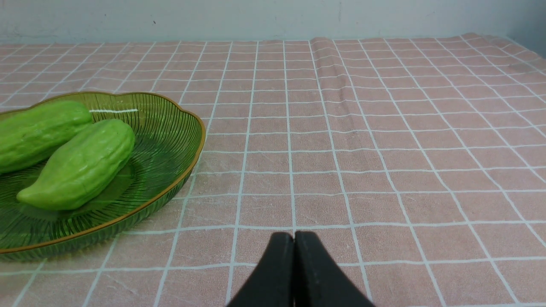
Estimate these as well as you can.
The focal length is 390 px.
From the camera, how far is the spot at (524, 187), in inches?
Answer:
Looks like 14.7 inches.
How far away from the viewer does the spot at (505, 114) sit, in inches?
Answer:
It's about 19.4 inches away.
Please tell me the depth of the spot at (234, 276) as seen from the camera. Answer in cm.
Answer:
Looks like 28.9 centimetres.
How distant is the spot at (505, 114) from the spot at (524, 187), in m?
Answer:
About 0.155 metres, straight-line.
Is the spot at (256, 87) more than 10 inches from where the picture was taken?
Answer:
Yes.
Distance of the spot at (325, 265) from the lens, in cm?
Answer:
I'd estimate 9.3 centimetres.
